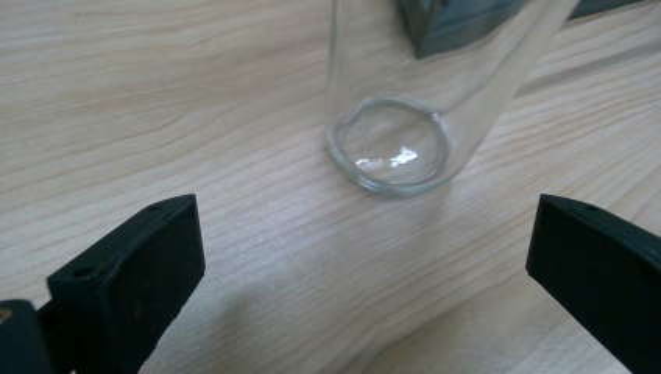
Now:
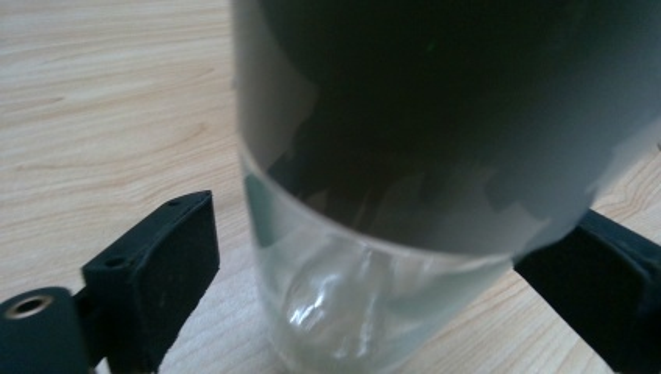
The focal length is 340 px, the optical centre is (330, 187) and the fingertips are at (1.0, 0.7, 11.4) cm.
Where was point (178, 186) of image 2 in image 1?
[230, 33]
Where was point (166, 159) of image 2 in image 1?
[216, 11]
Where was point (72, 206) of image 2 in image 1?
[131, 46]
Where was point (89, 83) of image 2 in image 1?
out of view
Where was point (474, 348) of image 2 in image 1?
[535, 176]
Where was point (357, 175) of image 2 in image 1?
out of view
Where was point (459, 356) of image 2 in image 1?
[518, 181]
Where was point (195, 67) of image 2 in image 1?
out of view
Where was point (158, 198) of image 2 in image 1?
[212, 42]
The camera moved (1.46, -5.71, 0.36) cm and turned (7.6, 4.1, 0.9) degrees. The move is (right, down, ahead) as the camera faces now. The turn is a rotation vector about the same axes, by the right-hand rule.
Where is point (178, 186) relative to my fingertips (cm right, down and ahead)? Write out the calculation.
In image 1: (230, 33)
Lens distortion: small
Corrected for the turn = (230, 33) rotated by (-7.6, -4.1, -0.9) degrees = (207, 83)
Disparity in y = 83 - 186 = -103 px
Pixels from centre = 83 - 187 = -104 px
Depth = (focal length * move down - pixels from centre * move ahead) / disparity = (340 * (-5.71) - (-104) * 0.36) / (-103) = (-1941.4 - (-37.44)) / (-103) = -1903.96 / (-103) = 18.5 cm
Right of the camera = (x - centre x) * depth / focal length = (178 - 330) * 18.5 / 340 = -8.3 cm
Down from the camera = (y - centre y) * depth / focal length = (186 - 187) * 18.5 / 340 = -0.1 cm
From the fingertips = (right, down, depth) - fingertips = (-8.3, -0.1, 18.5) - (1.0, 0.7, 11.4) = (-9.3, -0.8, 7.1) cm
Would the fingertips close on that exact spot? no
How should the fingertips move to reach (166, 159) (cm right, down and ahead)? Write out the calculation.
In image 1: (216, 11)
Lens distortion: small
Corrected for the turn = (216, 11) rotated by (-7.6, -4.1, -0.9) degrees = (193, 63)
Disparity in y = 63 - 159 = -96 px
Pixels from centre = 63 - 187 = -124 px
Depth = (focal length * move down - pixels from centre * move ahead) / disparity = (340 * (-5.71) - (-124) * 0.36) / (-96) = (-1941.4 - (-44.64)) / (-96) = -1896.76 / (-96) = 19.8 cm
Right of the camera ~ -9.7 cm
Down from the camera ~ -1.6 cm
From the fingertips = (right, down, depth) - fingertips = (-9.7, -1.6, 19.8) - (1.0, 0.7, 11.4) = (-10.7, -2.3, 8.4) cm
Would the fingertips close on that exact spot? no
